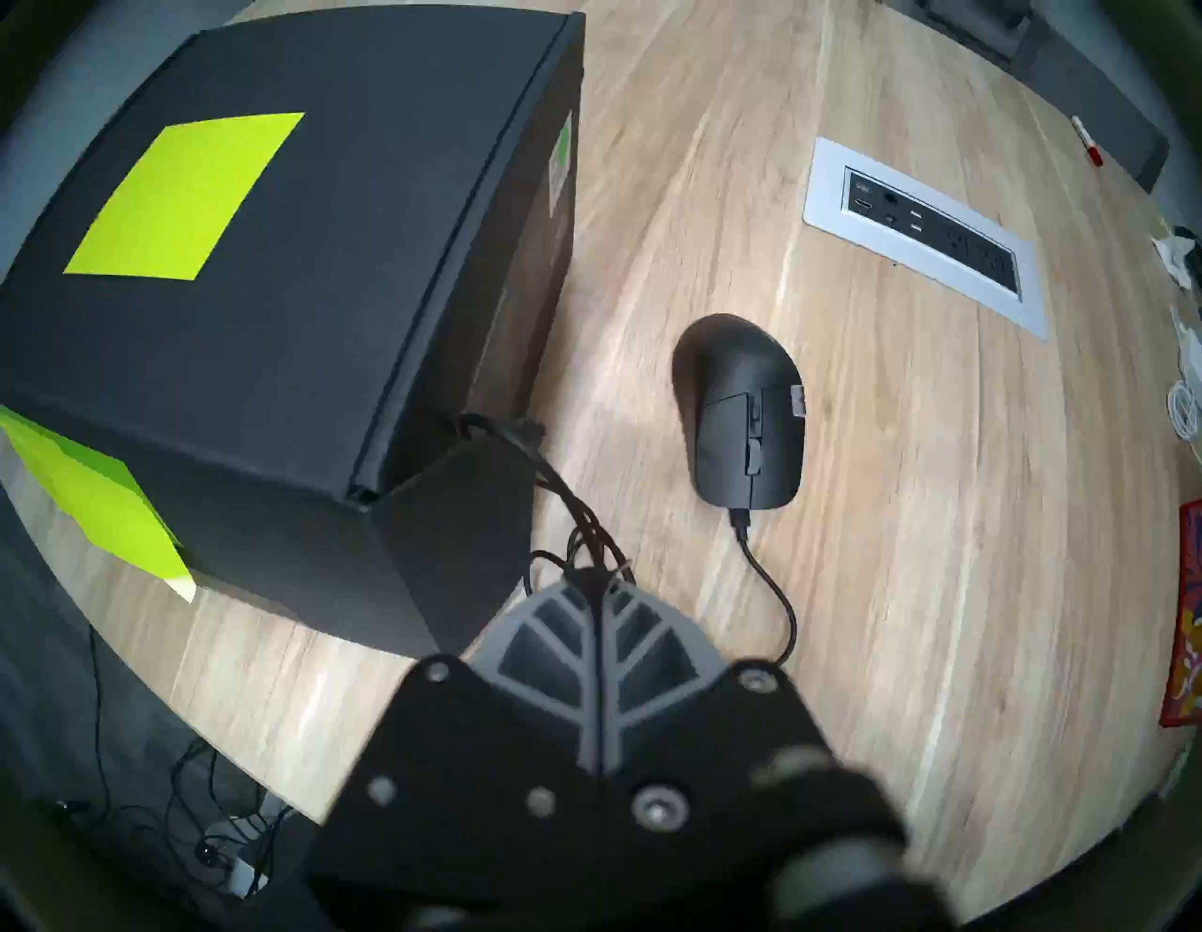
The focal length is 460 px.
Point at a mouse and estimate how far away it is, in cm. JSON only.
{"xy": [737, 414], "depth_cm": 23.9}
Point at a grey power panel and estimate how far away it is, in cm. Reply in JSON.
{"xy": [930, 236], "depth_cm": 34.3}
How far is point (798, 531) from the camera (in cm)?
26.0
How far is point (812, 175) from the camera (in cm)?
35.1
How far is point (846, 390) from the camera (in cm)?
29.0
